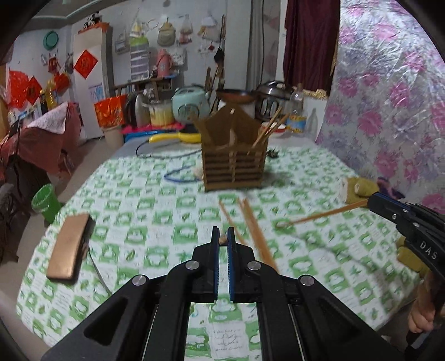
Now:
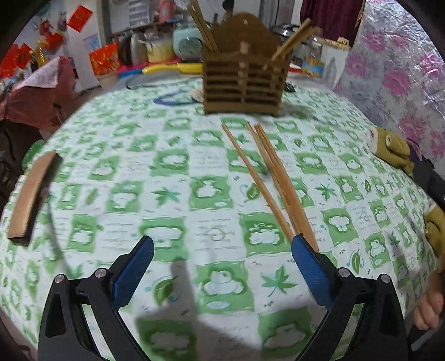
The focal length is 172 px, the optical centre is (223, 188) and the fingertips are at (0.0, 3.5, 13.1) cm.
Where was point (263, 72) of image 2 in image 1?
[248, 157]
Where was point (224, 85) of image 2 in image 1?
[218, 170]
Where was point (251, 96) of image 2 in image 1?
[239, 176]
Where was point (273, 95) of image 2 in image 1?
[256, 173]
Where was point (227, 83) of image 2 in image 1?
[221, 169]
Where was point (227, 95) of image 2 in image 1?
[221, 177]
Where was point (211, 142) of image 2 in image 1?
[212, 217]
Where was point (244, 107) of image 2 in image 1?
[235, 184]
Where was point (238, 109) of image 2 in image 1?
[230, 186]
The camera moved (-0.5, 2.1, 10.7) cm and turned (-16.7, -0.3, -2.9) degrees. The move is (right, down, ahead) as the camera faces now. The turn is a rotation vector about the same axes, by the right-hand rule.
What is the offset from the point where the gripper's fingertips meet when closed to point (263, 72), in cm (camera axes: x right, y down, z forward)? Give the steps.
Same point in image 1: (248, 157)
Lens distortion: too large to triangulate
Estimated depth ≈ 22.8 cm
Right of the camera ≈ 6.6 cm
Down from the camera ≈ -19.1 cm
Offset = (right, down, depth) − fingertips = (6.6, -19.1, 22.8) − (0.0, 3.5, 13.1) = (6.6, -22.6, 9.7) cm
Between the fingers? no
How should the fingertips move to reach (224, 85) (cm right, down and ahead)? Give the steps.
Same point in image 1: (218, 170)
Lens distortion: too large to triangulate
Estimated depth ≈ 24.4 cm
Right of the camera ≈ 0.2 cm
Down from the camera ≈ -17.0 cm
Offset = (right, down, depth) − fingertips = (0.2, -17.0, 24.4) − (0.0, 3.5, 13.1) = (0.2, -20.5, 11.3) cm
Between the fingers? no
